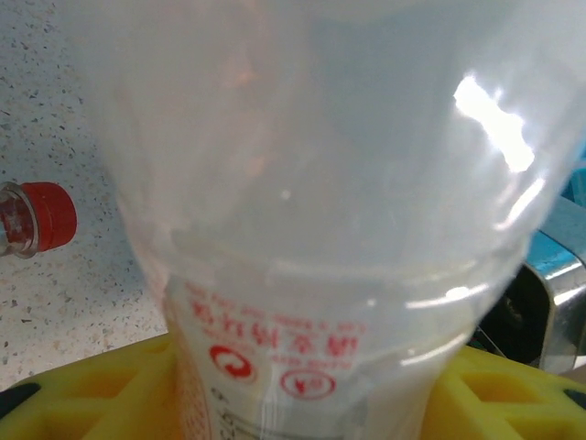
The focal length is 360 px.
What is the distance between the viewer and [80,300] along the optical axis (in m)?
0.193

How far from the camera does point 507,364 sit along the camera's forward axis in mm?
71

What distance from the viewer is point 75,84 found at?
213 mm

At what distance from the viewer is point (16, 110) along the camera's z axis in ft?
0.601

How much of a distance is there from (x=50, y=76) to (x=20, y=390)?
0.200 metres

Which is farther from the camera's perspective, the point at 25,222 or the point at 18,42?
the point at 18,42

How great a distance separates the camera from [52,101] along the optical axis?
7.86 inches

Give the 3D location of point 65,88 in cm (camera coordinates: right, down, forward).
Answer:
(-13.4, -7.7, 20.7)

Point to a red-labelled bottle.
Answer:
(320, 183)

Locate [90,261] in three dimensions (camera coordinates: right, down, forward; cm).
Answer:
(-11.6, 2.4, 20.2)

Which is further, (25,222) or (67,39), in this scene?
(67,39)

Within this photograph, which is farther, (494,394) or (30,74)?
(30,74)

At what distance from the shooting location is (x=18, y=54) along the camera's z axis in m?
0.189

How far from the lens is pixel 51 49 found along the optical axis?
20.4 centimetres

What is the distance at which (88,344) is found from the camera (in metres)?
0.193

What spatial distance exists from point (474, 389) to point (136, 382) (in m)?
0.065

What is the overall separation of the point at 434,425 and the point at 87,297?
191mm

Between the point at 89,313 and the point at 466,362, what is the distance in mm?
195
